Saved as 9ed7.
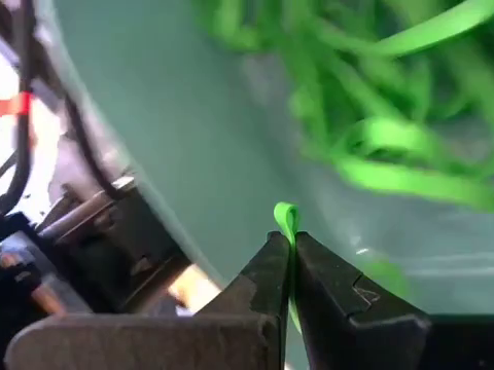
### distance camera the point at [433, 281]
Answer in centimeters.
12.6 cm

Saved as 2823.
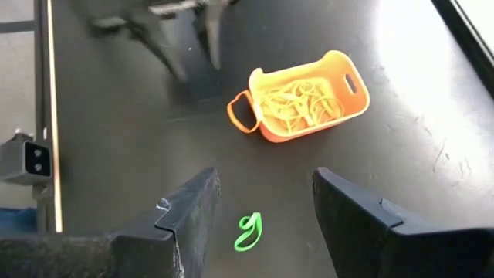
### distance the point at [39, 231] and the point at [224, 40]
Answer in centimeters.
37.4 cm

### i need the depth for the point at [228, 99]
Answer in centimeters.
38.9 cm

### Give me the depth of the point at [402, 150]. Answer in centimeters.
39.2 cm

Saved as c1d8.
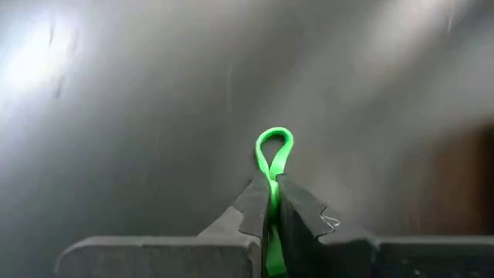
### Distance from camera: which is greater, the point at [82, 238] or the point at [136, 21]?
The point at [136, 21]

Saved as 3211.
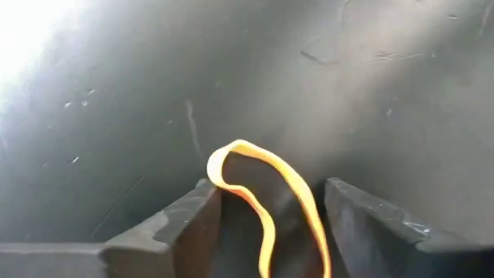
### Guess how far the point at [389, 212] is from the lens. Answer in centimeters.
7.3 cm

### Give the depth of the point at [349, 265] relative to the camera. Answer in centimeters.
8.6 cm

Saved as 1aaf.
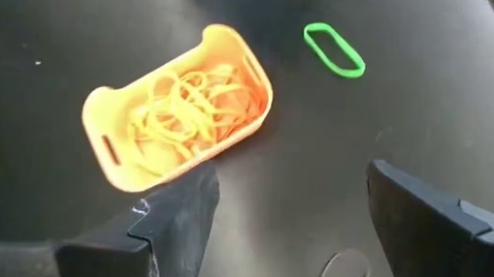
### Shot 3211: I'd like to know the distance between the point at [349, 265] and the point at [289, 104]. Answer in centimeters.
6.0 cm

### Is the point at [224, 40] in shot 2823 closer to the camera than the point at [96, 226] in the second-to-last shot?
No

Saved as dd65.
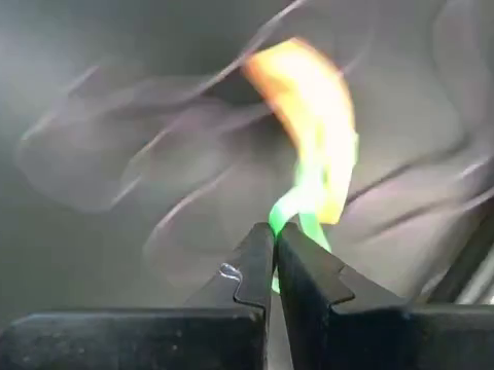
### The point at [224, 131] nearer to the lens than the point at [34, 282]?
Yes

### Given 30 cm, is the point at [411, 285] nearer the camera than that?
Yes

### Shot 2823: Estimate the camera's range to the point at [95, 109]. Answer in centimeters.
36.2 cm

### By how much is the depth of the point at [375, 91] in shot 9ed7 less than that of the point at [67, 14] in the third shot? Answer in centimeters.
3.9 cm

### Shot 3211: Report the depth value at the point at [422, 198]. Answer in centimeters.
10.0 cm

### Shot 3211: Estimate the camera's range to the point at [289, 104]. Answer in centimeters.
10.1 cm

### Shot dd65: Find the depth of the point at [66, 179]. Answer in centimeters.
15.6 cm

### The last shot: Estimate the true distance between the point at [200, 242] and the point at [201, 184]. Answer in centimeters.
3.2 cm

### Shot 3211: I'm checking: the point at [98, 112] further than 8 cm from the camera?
Yes

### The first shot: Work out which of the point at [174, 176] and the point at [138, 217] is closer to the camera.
The point at [174, 176]

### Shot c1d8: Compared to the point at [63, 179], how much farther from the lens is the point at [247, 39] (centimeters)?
3.4 cm

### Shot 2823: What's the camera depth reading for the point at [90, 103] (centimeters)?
36.5 cm

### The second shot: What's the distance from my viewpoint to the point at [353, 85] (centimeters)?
39.5 cm

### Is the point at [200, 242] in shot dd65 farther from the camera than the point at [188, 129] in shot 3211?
Yes

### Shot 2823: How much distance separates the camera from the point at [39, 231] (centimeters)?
30.5 cm

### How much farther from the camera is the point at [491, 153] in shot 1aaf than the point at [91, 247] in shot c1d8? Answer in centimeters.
25.9 cm

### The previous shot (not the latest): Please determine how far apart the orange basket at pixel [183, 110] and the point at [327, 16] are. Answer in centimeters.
19.0 cm

